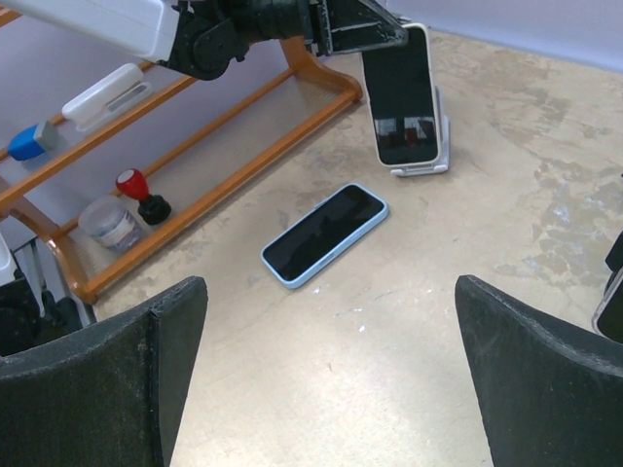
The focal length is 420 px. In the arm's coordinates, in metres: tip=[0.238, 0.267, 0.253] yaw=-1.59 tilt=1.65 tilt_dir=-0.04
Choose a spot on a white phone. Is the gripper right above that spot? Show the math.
White phone: pixel (405, 97)
Where the gripper would land: below the image
Offset right in the image ≈ 0.043 m
Offset up in the image ≈ 0.341 m
Image right, in the arm's axes = (cos(yaw), sin(yaw)) = (cos(-1.59), sin(-1.59)) = (-0.019, -1.000)
Image up, in the arm's axes = (-sin(yaw), cos(yaw)) = (1.000, -0.019)
Move = offset right · image right + offset up · image up = 0.043 · (-0.019, -1.000) + 0.341 · (1.000, -0.019) = (0.340, -0.049) m
Target = tip + move = (0.238, 0.267) + (0.340, -0.049) = (0.578, 0.218) m
Length of the move = √(0.340² + (-0.049)²) = 0.344 m
Lined up (within 0.02 m)? 0.344 ≥ 0.02, so no
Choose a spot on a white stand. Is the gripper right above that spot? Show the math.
White stand: pixel (444, 144)
Where the gripper would land: below the image
Offset right in the image ≈ 0.077 m
Offset up in the image ≈ 0.344 m
Image right, in the arm's axes = (cos(yaw), sin(yaw)) = (cos(-1.59), sin(-1.59)) = (-0.019, -1.000)
Image up, in the arm's axes = (-sin(yaw), cos(yaw)) = (1.000, -0.019)
Move = offset right · image right + offset up · image up = 0.077 · (-0.019, -1.000) + 0.344 · (1.000, -0.019) = (0.343, -0.084) m
Target = tip + move = (0.238, 0.267) + (0.343, -0.084) = (0.581, 0.183) m
Length of the move = √(0.343² + (-0.084)²) = 0.353 m
Lined up (within 0.02 m)? 0.353 ≥ 0.02, so no
